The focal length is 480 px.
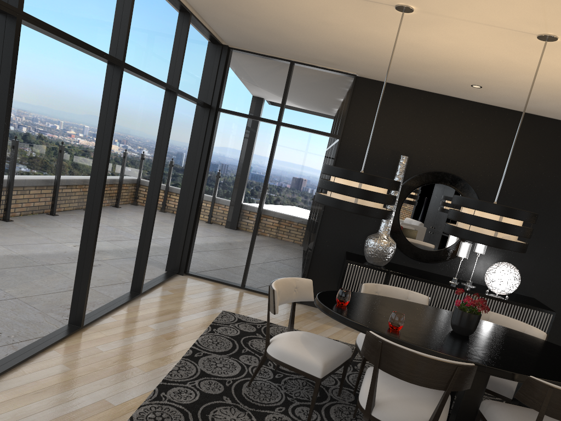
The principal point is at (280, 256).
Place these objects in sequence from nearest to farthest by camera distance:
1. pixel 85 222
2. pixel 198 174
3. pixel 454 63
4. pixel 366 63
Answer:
pixel 85 222, pixel 454 63, pixel 366 63, pixel 198 174

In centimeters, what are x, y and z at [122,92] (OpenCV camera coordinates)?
(-118, -123, 363)

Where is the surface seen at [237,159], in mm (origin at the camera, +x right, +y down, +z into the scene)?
(-512, -1156, 5761)

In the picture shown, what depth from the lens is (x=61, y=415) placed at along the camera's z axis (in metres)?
2.70

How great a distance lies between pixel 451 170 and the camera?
18.0ft

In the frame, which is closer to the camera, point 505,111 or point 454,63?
point 454,63

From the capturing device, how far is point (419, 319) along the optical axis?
3467mm

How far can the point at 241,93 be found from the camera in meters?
5.63

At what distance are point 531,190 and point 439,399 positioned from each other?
11.3 feet

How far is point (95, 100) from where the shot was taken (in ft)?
10.8

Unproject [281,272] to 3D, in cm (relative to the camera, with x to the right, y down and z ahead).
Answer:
(1, 19, 593)

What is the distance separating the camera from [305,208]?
5.76 meters

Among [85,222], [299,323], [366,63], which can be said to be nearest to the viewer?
[85,222]

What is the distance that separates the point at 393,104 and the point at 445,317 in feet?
9.19

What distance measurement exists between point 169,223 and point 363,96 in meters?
2.61

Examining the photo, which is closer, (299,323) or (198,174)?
(299,323)

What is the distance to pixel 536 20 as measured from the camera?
278 cm

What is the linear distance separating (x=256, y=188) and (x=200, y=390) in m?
3.05

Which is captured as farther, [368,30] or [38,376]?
[368,30]

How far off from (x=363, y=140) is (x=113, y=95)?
3.01 meters

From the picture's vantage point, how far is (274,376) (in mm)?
3757

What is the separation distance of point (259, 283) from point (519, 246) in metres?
3.47

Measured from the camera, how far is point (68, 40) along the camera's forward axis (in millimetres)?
2770
